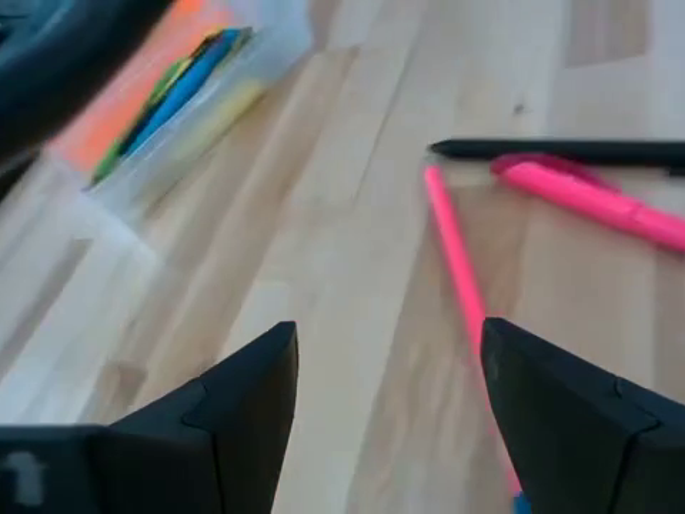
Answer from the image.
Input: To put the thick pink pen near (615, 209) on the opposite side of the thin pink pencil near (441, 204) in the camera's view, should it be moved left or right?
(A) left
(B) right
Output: A
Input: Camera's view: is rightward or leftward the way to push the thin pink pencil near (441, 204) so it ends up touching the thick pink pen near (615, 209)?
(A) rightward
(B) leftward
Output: A
